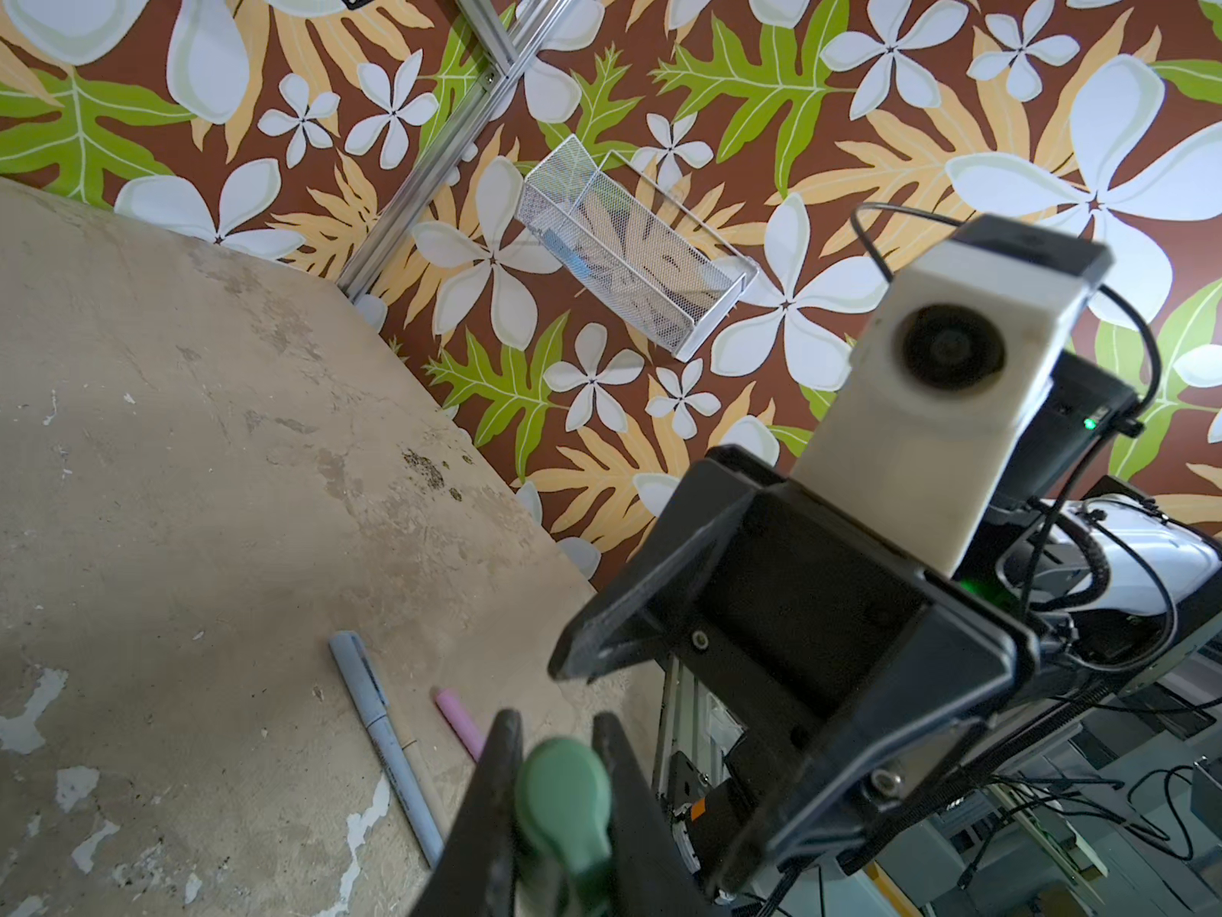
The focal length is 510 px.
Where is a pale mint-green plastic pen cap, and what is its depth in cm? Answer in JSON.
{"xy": [565, 797], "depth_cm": 6.6}
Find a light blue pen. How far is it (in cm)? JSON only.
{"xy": [356, 670], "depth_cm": 31.5}
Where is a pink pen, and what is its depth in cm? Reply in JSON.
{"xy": [447, 701], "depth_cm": 35.8}
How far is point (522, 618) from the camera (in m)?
0.51
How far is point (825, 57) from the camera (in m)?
0.62
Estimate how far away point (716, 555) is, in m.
0.17
